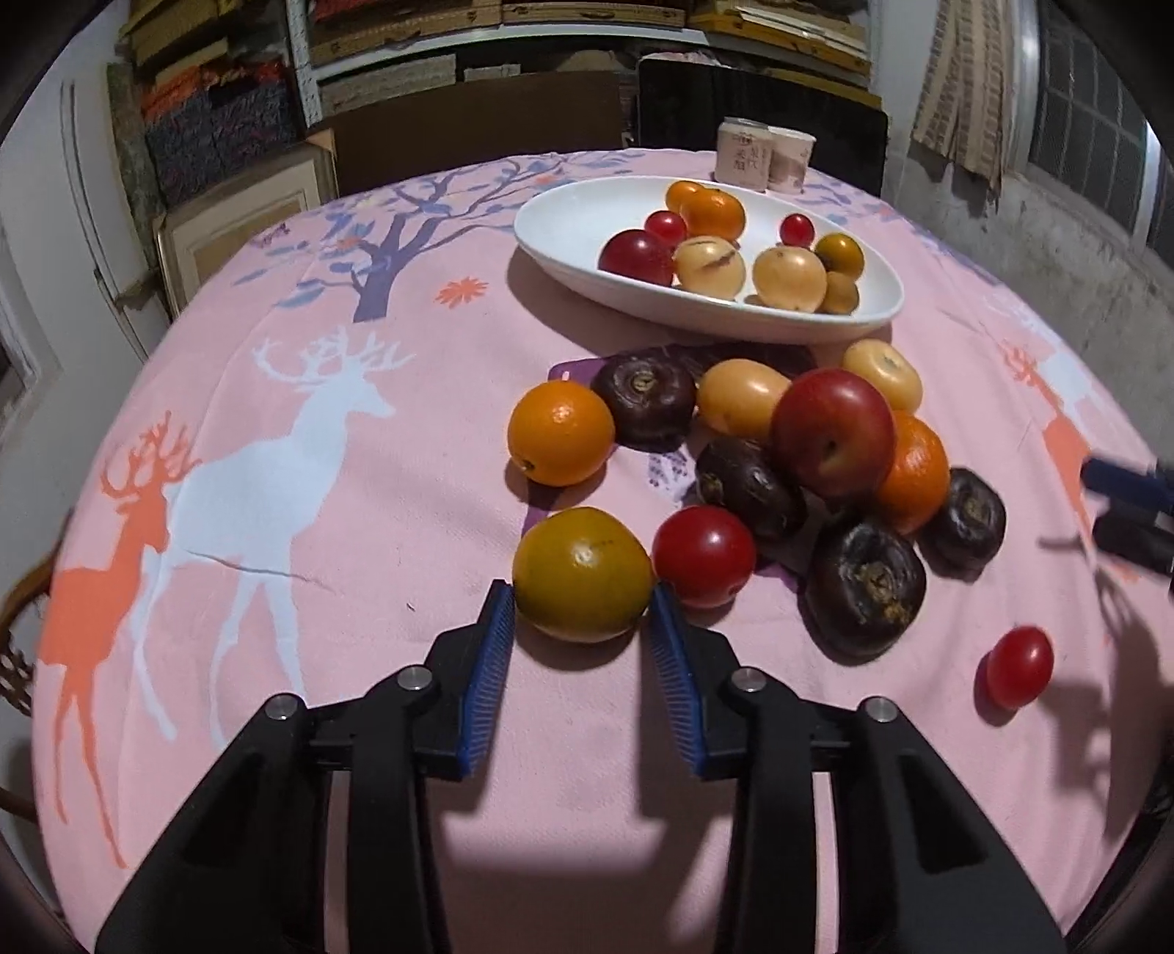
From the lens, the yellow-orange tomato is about 0.105 meters away.
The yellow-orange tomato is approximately 0.036 meters in width.
